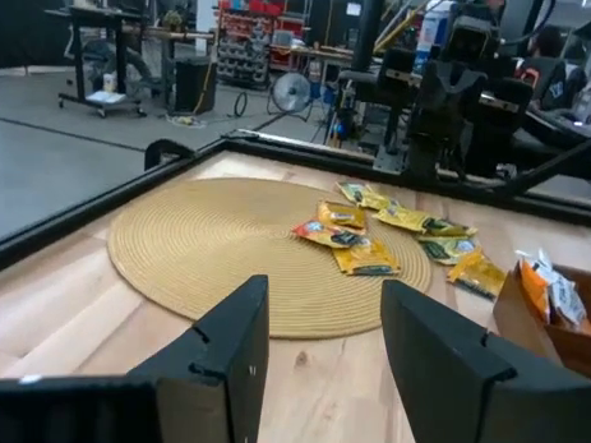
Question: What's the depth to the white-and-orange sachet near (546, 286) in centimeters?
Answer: 31.8

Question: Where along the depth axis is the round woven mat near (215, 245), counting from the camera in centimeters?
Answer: 41.6

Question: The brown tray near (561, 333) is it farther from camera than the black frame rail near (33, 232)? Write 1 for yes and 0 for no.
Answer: 0

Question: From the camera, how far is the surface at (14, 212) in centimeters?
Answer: 178.6

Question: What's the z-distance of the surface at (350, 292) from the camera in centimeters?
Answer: 38.3

